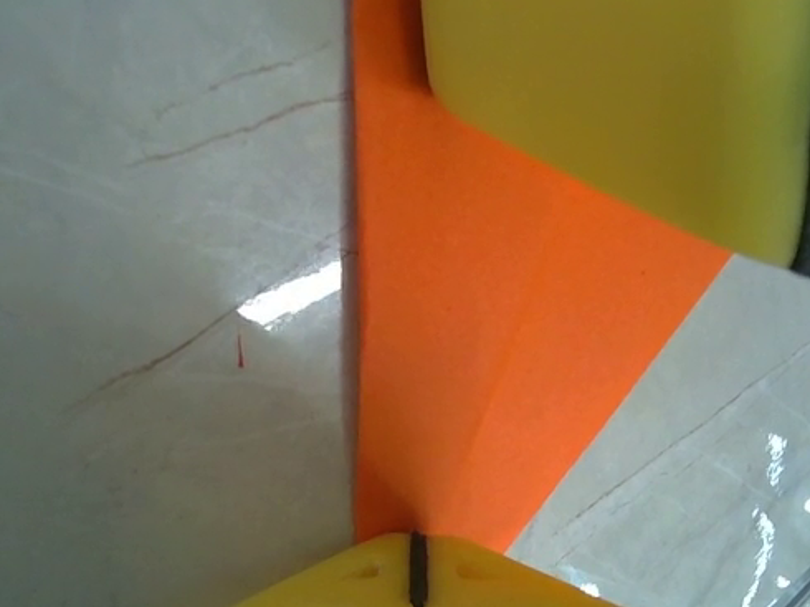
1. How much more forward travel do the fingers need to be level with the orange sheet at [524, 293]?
1.4 cm.
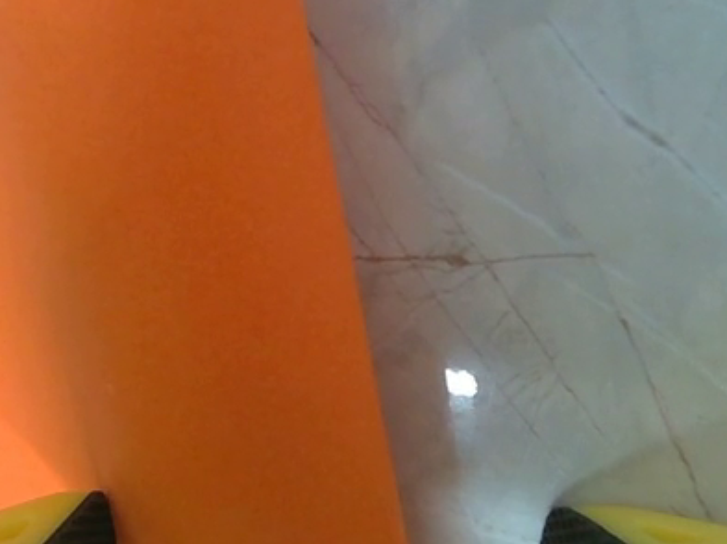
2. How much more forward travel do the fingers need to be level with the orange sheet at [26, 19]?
1.9 cm.
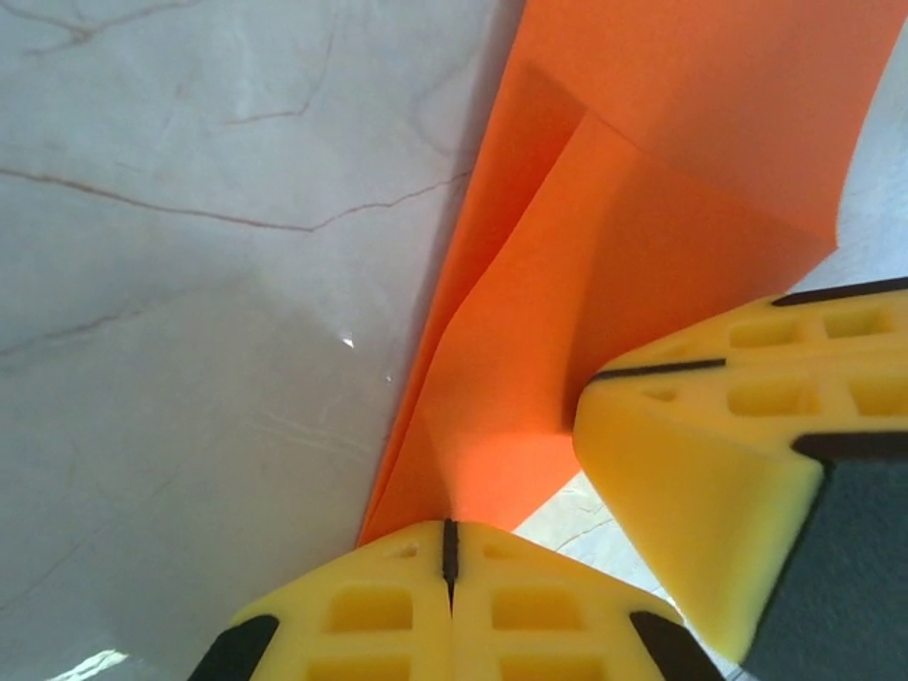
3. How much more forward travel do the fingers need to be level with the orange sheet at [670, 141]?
2.6 cm.
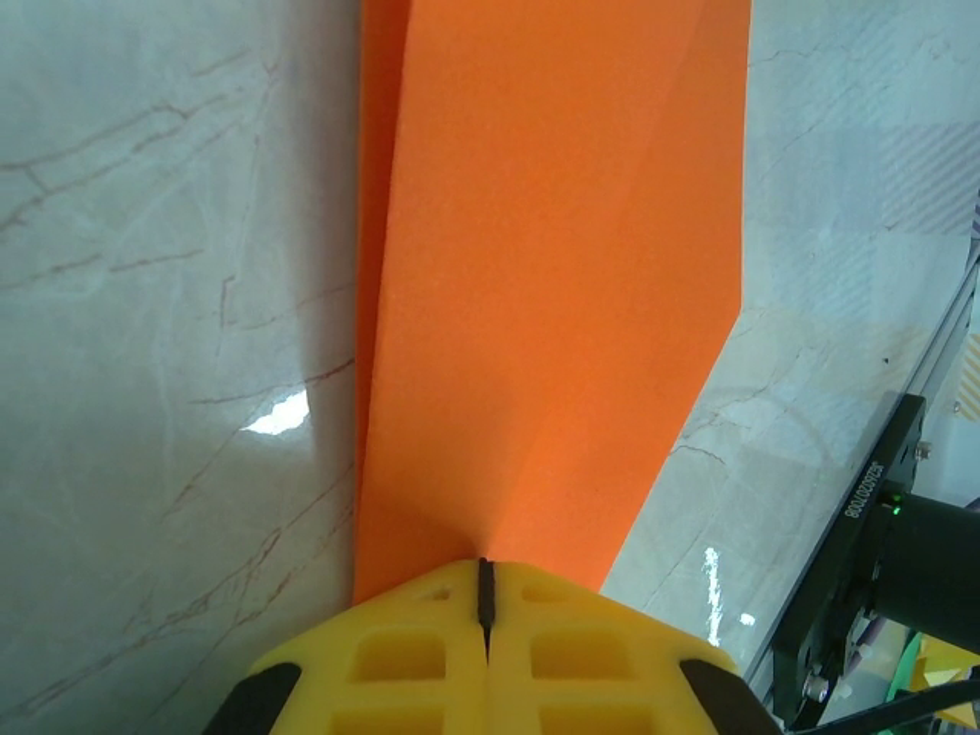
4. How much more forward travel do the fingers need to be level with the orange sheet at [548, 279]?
1.7 cm.
